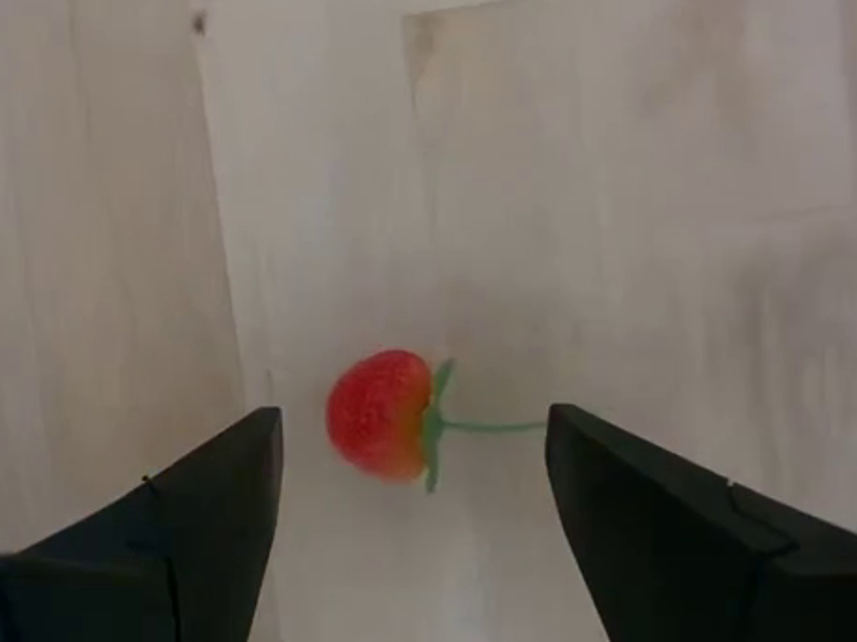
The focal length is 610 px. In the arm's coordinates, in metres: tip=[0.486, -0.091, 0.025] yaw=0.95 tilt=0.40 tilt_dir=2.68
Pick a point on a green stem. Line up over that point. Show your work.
Green stem: at (493, 427)
Spot straight below the gripper: (410, 419)
Gap right in the picture ≈ 0.019 m
Gap up in the picture ≈ -0.004 m
Picture right, in the arm's axes = (cos(yaw), sin(yaw)) = (cos(0.95), sin(0.95)) = (0.582, 0.813)
Picture up, in the arm's axes = (-sin(yaw), cos(yaw)) = (-0.813, 0.582)
Move = gap right × picture right + gap up × picture up = 0.019 × (0.582, 0.813) + (-0.004) × (-0.813, 0.582) = (0.014, 0.013) m
Target = tip + move = (0.486, -0.091) + (0.014, 0.013) = (0.500, -0.078) m
Length of the move = √(0.014² + 0.013²) = 0.019 m
Lined up to begin with (within 0.02 m)? 0.019 < 0.02, so yes
